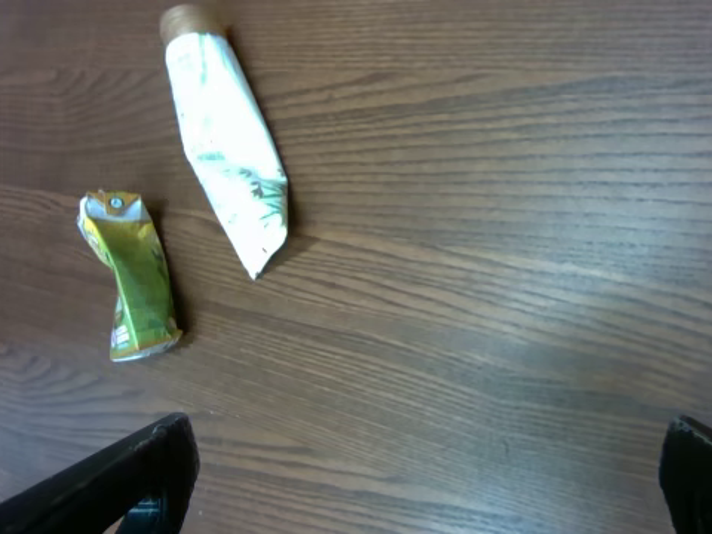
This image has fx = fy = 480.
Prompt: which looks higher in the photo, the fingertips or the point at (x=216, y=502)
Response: The fingertips.

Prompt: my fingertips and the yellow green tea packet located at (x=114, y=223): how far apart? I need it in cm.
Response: 38.0 centimeters.

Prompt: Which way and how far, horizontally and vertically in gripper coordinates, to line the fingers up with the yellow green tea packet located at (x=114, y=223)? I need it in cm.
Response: 24.8 centimeters to the left, 5.6 centimeters down.

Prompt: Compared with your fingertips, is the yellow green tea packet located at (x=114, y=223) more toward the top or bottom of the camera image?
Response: Top.

